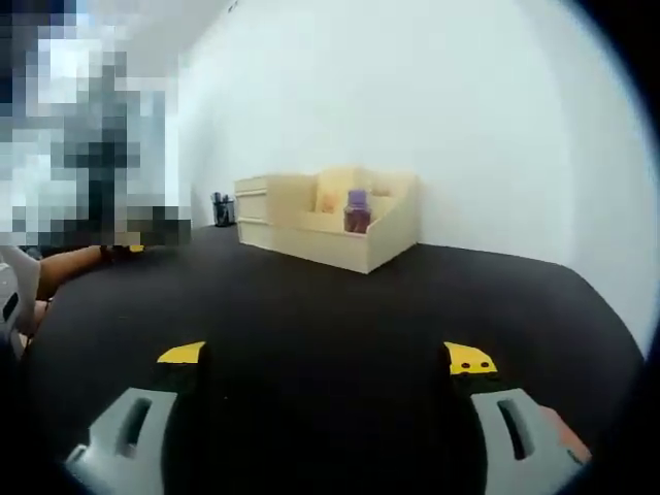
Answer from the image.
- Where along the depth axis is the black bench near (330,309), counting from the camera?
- It's roughly 20.4 cm from the lens.
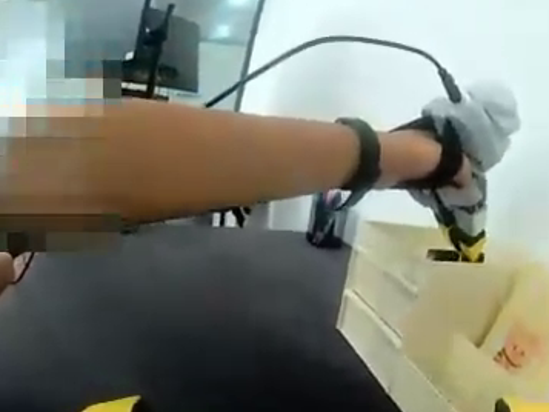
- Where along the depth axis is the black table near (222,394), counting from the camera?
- It's roughly 25.8 cm from the lens.
